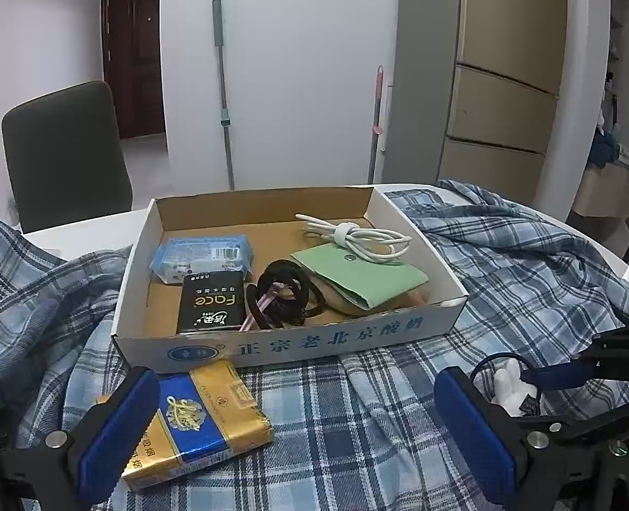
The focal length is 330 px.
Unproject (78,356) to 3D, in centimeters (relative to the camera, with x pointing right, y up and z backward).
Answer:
(-16.0, -6.7, -17.4)

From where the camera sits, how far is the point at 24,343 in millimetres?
139

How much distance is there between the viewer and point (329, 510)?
133mm

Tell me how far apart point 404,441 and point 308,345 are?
85mm

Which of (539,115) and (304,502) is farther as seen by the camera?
(539,115)

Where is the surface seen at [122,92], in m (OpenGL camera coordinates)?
(-2.219, 1.963, -3.069)

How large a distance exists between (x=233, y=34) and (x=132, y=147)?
2.853 metres

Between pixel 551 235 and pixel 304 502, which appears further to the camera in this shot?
pixel 551 235

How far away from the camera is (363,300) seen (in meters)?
0.226

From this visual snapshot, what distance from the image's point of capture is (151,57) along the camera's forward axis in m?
2.913

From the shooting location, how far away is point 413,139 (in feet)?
3.920

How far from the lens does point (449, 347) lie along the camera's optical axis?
0.771 ft

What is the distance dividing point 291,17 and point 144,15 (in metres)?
2.956

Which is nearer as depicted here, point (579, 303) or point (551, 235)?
point (579, 303)

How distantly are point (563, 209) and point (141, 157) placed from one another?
3.537 m

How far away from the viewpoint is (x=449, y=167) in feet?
3.362

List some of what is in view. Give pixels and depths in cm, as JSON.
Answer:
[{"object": "single cigarette pack", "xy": [196, 421], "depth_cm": 14.8}]

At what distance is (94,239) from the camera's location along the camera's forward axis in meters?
0.331
